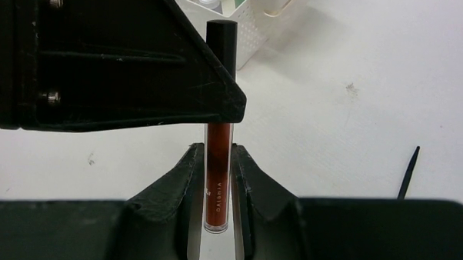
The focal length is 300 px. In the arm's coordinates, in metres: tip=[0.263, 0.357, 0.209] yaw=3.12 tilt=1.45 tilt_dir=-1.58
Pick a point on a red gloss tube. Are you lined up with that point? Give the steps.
Red gloss tube: pixel (218, 179)
Where the gripper would land if lowered straight down: (217, 151)
Gap right in the picture ≈ 0.000 m
Gap up in the picture ≈ -0.014 m
Picture right, in the arm's axes = (cos(yaw), sin(yaw)) = (cos(3.12), sin(3.12)) = (-1.000, 0.022)
Picture up, in the arm's axes = (-sin(yaw), cos(yaw)) = (-0.022, -1.000)
Move = gap right × picture right + gap up × picture up = 0.000 × (-1.000, 0.022) + (-0.014) × (-0.022, -1.000) = (0.000, 0.014) m
Target = tip + move = (0.263, 0.357) + (0.000, 0.014) = (0.263, 0.371) m
Length of the move = √(0.000² + 0.014²) = 0.014 m
Lined up (within 0.02 m)? 0.014 < 0.02, so yes
